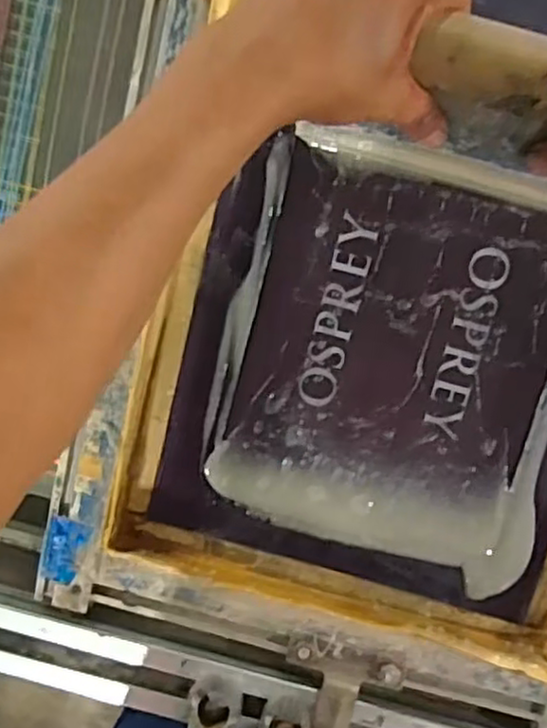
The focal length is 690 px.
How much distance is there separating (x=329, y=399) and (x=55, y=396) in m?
0.221

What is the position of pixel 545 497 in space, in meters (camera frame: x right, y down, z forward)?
(0.188, 0.094, 0.450)

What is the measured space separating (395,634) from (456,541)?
3.02 inches

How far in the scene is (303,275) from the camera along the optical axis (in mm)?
461

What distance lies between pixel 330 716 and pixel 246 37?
1.325 ft

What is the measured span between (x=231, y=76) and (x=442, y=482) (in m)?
0.291

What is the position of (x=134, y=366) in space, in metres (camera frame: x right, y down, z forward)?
(-0.088, 0.005, 0.456)

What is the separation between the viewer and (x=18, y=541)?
511mm

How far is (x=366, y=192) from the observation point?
1.484 feet

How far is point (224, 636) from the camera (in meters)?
0.469

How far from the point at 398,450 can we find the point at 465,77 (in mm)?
232

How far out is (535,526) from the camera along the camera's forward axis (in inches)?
17.73

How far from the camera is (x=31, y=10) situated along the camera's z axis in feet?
1.542

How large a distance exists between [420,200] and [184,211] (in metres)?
0.207

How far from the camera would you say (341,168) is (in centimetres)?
45.2

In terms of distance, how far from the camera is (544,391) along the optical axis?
446 mm

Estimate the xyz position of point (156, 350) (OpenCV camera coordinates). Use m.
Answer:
(-0.076, -0.005, 0.474)

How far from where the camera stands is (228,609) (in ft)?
1.515
